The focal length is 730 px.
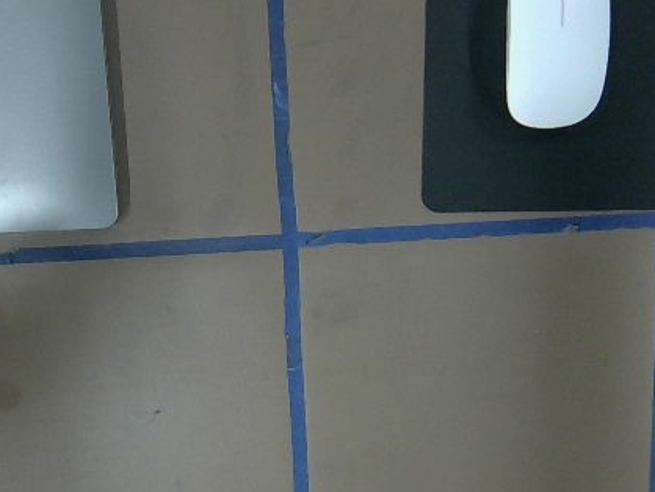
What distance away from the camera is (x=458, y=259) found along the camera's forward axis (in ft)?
1.55

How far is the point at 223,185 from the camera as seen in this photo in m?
0.46

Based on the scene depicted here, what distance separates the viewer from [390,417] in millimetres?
485

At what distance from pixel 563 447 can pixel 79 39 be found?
1.334ft

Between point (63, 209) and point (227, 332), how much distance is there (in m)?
0.13

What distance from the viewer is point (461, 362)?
19.02 inches

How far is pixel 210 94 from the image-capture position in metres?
0.45

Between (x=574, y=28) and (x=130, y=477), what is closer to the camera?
(x=574, y=28)

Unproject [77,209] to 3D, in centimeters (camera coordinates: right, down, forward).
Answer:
(-15.6, -2.3, 44.4)

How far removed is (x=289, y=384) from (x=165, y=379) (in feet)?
0.27

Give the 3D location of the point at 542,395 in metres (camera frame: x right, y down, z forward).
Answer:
(0.141, 0.099, 0.490)

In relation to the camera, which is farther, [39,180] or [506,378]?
[506,378]

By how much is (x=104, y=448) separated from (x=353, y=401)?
0.17 meters

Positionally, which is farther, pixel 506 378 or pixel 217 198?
pixel 506 378

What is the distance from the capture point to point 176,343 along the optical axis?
0.47 meters

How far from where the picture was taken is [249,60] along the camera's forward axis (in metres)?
0.45

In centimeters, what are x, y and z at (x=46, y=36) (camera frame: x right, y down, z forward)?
(-17.0, -12.7, 43.0)

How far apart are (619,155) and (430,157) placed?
0.12 meters

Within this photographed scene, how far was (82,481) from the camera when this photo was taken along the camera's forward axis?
474 mm

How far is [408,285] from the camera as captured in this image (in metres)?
0.47

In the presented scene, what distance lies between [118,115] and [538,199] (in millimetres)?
268
